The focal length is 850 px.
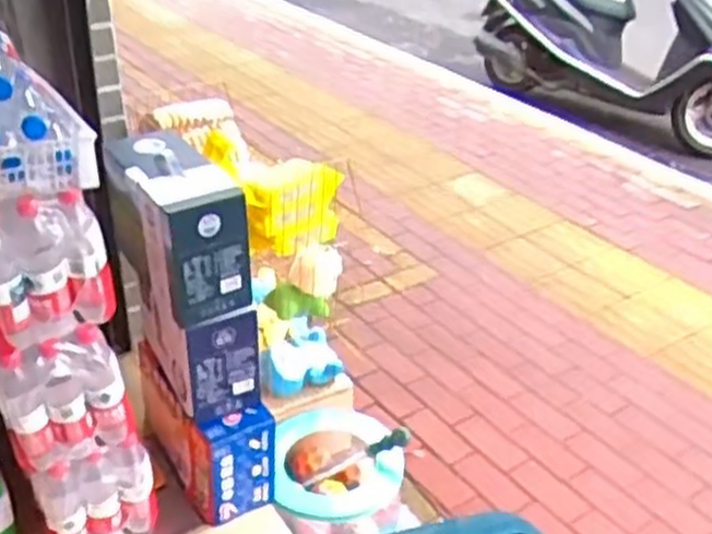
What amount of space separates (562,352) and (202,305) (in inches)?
55.57

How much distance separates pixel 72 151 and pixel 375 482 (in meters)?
0.982

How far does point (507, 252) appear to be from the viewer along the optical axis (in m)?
2.942

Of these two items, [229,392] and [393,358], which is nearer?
[229,392]

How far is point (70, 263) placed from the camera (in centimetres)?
119.7

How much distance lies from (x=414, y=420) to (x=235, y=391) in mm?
797

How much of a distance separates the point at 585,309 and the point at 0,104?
2048 millimetres

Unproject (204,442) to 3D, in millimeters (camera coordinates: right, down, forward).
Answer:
(-255, 296, 1438)

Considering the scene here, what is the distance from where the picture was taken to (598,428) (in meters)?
2.163

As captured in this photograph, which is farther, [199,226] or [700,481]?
[700,481]

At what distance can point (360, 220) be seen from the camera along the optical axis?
283.3cm

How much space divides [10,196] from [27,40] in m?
0.510

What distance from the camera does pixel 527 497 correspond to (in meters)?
1.972

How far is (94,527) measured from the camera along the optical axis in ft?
4.644

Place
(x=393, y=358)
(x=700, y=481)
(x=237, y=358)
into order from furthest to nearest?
1. (x=393, y=358)
2. (x=700, y=481)
3. (x=237, y=358)

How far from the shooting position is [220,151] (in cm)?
145.5

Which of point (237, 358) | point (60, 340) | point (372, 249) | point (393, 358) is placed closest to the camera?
point (60, 340)

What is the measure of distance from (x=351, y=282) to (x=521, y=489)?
86.7cm

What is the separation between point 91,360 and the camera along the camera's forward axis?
1.266 m

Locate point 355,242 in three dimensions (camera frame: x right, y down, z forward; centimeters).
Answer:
(-0.3, -7.9, 280.6)

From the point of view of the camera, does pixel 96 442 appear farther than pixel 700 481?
No

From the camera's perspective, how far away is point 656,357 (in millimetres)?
2515

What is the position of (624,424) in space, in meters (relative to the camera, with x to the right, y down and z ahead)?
(0.678, 0.398, 2.182)
